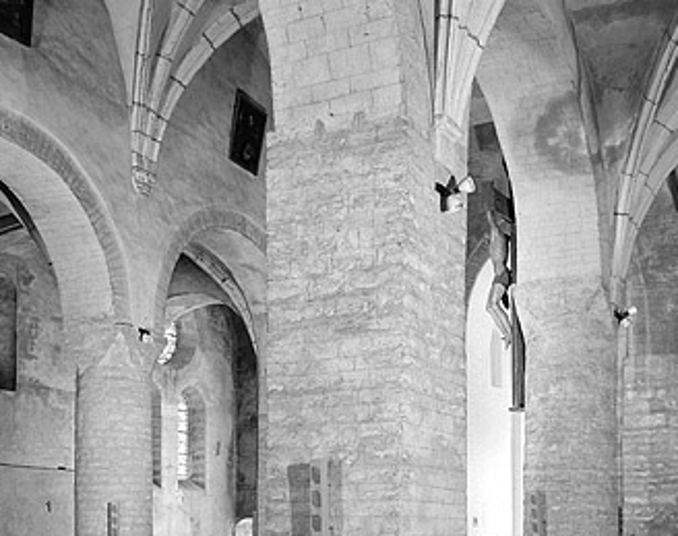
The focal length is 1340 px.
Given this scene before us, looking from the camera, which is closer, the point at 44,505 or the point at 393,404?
the point at 393,404

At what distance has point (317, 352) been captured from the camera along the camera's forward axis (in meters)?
10.4

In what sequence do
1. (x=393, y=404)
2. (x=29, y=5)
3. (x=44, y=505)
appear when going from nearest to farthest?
(x=393, y=404) < (x=29, y=5) < (x=44, y=505)

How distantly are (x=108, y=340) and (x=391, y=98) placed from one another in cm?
866

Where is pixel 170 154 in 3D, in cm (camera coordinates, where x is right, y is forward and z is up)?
(-247, 1964, 167)

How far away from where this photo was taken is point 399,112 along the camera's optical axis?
10.4 meters

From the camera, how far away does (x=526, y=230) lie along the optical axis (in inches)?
715

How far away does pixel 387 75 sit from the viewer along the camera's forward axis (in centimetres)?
1048

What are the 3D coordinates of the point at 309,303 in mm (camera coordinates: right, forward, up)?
(-233, 10466, -274)

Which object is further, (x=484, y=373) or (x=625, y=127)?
(x=484, y=373)

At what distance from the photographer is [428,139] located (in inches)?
429

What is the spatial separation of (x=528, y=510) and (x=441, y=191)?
743 cm

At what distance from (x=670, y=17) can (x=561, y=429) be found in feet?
18.2

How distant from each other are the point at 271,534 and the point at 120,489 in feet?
26.2

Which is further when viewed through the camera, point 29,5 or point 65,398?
point 65,398

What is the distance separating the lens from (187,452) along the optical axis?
32332 mm

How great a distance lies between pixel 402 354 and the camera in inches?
395

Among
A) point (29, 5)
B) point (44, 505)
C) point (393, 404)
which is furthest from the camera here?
point (44, 505)

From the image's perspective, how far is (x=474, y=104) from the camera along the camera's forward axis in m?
24.2

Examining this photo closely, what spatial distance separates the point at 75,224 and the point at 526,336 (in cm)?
615

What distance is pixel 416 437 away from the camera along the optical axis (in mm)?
10175

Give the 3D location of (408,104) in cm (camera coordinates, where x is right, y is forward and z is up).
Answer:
(54, 1043, 128)

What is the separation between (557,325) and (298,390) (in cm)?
772
